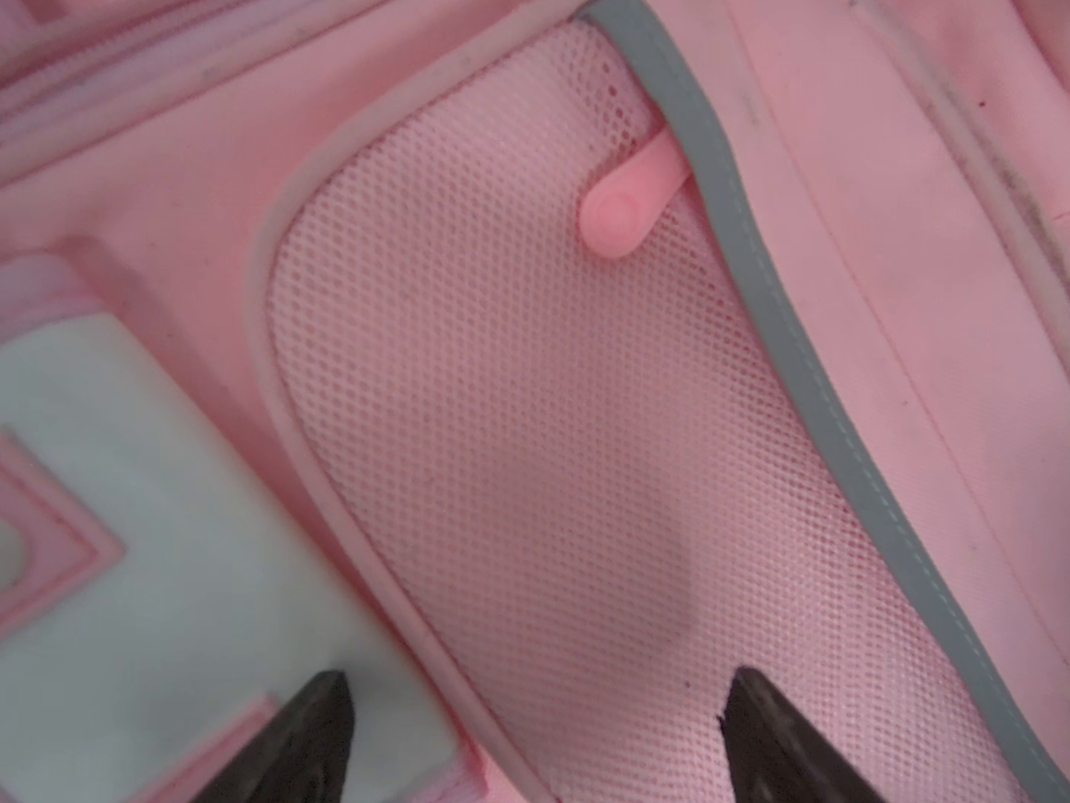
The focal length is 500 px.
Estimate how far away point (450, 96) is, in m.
0.096
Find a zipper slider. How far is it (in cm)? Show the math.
Location: (622, 206)
Edges: (586, 246), (682, 150)
Span in the image = √((682 - 586)² + (246 - 150)²) = 136 px
Actual span ≈ 2.6 cm
Distance from the camera = focal length · actual span / span in the image = 500 · 2.6 / 136 = 9.6 cm
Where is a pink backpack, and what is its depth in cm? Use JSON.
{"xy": [537, 348], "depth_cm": 10.3}
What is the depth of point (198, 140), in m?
0.093
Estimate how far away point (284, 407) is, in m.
0.093
